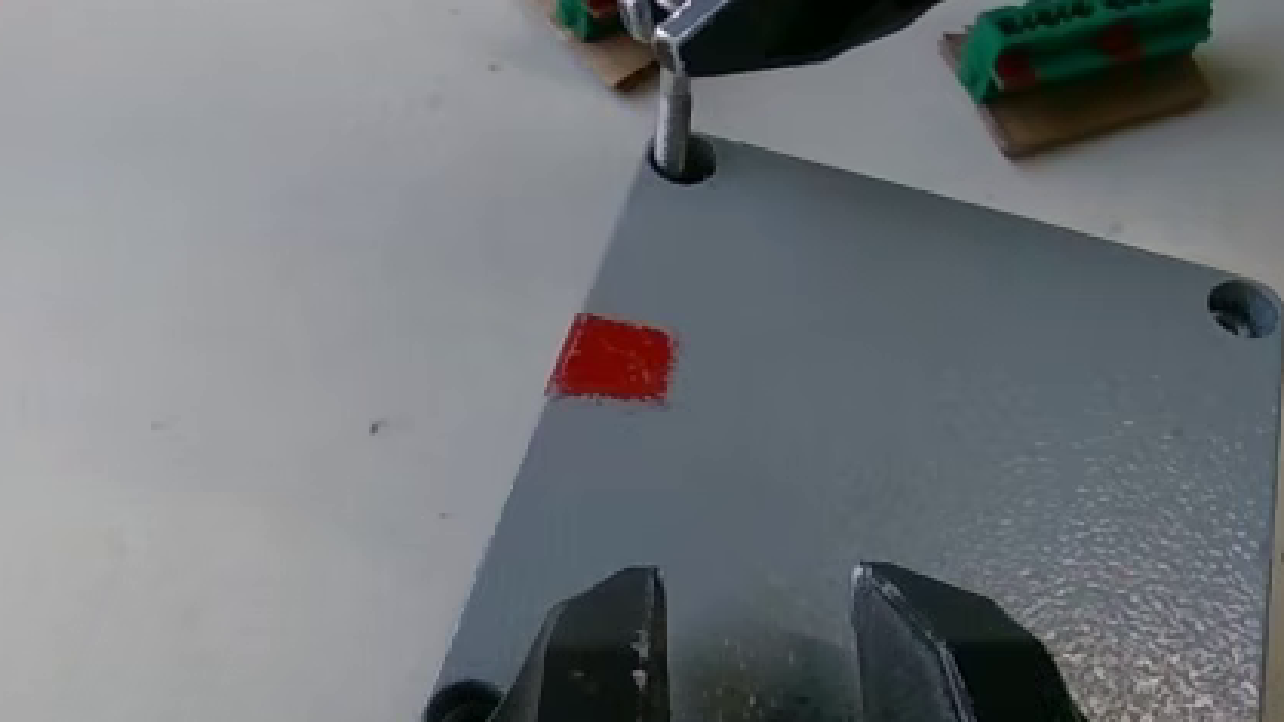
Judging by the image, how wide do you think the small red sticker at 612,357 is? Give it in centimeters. Around 1.2 cm
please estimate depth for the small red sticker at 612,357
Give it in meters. Around 0.125 m
